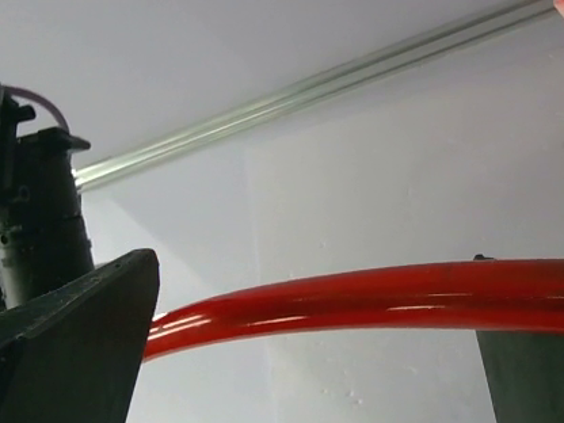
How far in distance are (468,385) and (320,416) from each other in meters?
0.197

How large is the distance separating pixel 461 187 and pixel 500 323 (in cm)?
63.5

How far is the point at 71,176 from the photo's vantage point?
1.182 ft

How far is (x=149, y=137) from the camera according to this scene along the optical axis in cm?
93.3

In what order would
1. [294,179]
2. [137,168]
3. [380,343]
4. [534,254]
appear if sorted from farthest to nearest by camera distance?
[137,168]
[294,179]
[380,343]
[534,254]

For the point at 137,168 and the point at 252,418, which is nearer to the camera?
the point at 252,418

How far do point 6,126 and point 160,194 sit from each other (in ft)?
2.082

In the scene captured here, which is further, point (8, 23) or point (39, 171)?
point (8, 23)

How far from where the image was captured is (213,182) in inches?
35.39

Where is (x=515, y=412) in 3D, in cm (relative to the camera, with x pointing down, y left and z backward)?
(4.3, -5.0, -11.1)

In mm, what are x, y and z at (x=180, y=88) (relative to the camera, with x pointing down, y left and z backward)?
(-185, 151, -808)

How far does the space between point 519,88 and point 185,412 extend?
66.0cm

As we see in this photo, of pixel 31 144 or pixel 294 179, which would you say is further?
pixel 294 179

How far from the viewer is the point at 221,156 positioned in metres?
0.906

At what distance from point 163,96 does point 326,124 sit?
0.252 m

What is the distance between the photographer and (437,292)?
0.095m

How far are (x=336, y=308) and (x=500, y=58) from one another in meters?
0.710

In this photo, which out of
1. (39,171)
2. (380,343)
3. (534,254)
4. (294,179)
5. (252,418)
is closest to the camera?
(39,171)

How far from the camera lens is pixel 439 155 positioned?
2.352 ft

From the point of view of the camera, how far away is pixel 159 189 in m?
0.954

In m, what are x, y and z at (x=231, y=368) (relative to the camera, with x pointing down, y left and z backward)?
(0.225, 0.072, -0.777)

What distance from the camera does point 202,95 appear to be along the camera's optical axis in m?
0.829

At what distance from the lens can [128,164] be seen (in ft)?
3.178
